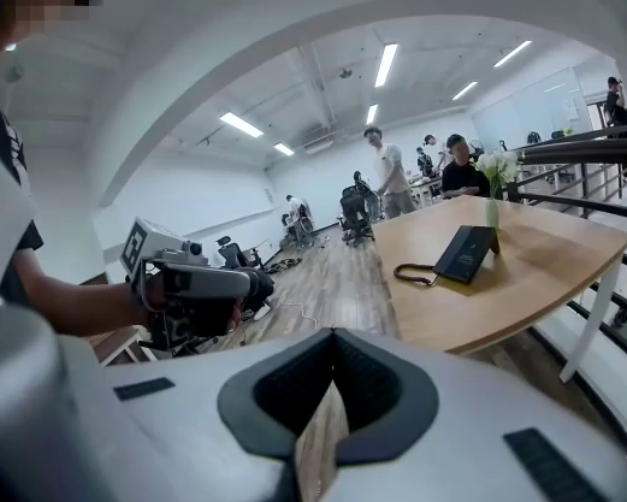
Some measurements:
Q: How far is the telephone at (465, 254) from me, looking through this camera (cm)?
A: It's about 40.4 cm away.
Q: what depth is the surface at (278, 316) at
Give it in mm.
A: 2223 mm or so.
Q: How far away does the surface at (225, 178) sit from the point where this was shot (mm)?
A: I'd estimate 3874 mm.
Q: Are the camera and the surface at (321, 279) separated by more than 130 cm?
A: Yes.
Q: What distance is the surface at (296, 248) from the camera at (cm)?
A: 527.9 cm, roughly.
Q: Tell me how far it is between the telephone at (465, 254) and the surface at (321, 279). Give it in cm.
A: About 237.8 cm apart.
